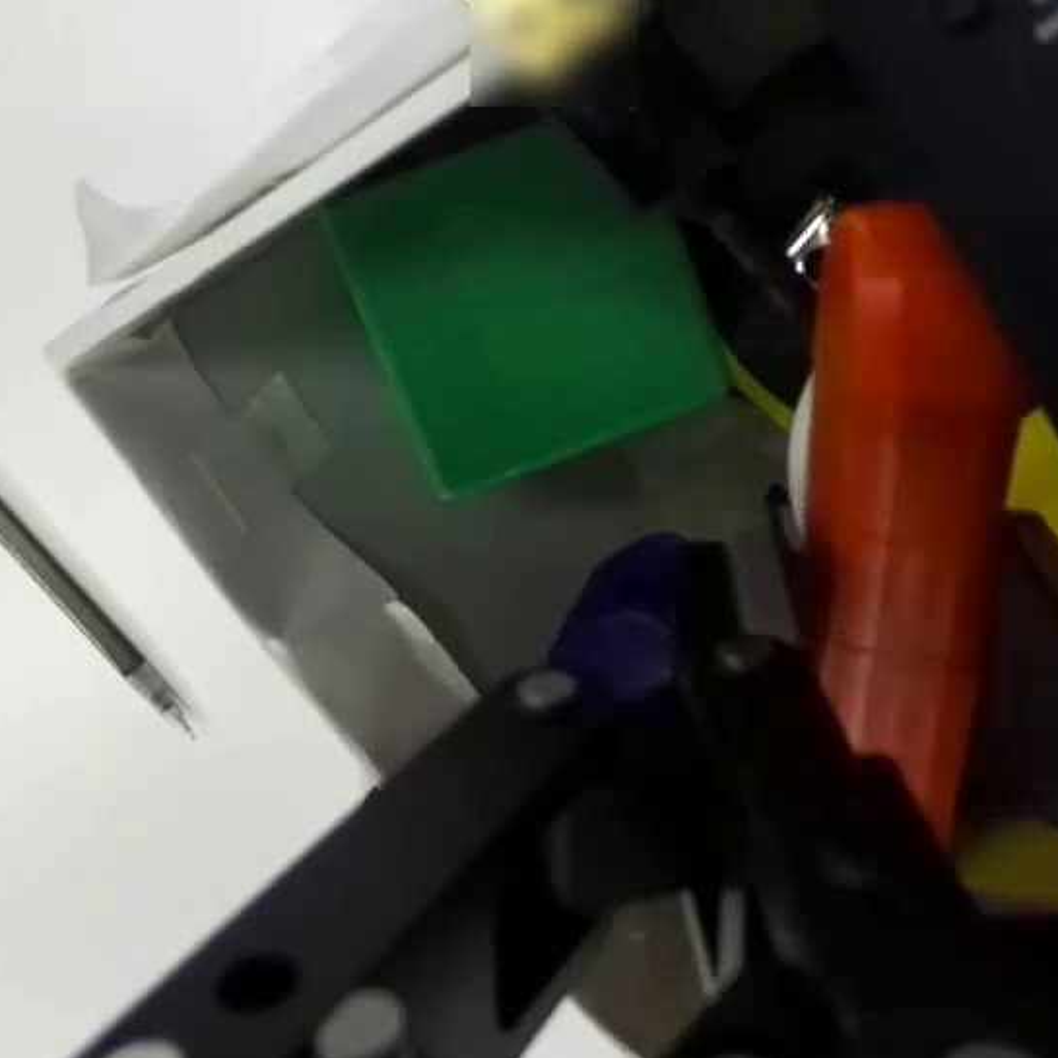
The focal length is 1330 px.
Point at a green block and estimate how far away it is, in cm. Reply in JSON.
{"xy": [529, 299], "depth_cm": 19.0}
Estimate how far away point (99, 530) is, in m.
0.404
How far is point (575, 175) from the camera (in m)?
0.185
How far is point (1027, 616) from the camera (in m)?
0.145
